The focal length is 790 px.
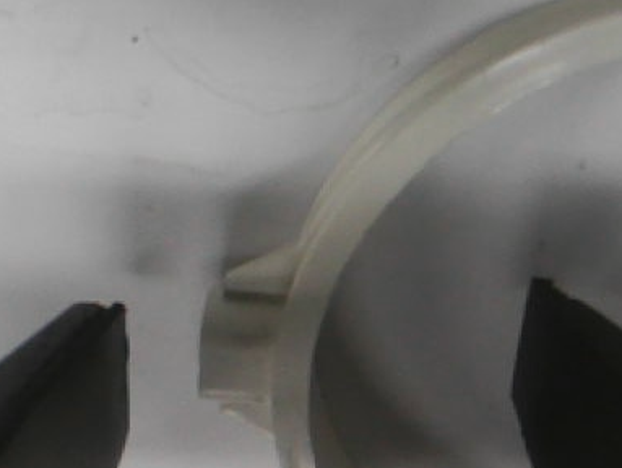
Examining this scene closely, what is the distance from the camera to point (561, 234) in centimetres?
13.4

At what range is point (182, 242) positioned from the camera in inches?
5.46

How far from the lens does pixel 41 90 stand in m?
0.13

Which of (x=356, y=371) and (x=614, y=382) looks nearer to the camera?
(x=614, y=382)

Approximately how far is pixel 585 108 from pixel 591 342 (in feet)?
0.14

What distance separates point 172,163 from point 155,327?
31mm

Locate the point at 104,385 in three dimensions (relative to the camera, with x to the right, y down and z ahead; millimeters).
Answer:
(-29, 21, 113)

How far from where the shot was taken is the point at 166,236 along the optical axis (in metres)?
0.14

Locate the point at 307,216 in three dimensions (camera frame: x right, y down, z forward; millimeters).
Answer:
(-1, -3, 135)

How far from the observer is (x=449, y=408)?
147 millimetres

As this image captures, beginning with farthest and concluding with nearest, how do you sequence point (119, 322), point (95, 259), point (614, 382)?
point (95, 259) → point (119, 322) → point (614, 382)

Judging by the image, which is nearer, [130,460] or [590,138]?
[590,138]

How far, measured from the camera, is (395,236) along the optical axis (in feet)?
0.45

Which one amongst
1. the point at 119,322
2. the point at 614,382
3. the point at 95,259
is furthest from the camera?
the point at 95,259

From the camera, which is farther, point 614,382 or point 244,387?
point 244,387

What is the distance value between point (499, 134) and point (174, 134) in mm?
53

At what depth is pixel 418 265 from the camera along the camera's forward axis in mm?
138

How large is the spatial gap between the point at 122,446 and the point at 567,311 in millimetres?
69

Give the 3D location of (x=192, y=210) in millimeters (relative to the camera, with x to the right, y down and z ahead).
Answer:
(-20, -4, 136)

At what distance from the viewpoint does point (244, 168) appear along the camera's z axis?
13.3 cm

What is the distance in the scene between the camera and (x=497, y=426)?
148 millimetres

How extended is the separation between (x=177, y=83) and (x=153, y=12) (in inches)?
0.47

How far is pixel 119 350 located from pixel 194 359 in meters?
0.03
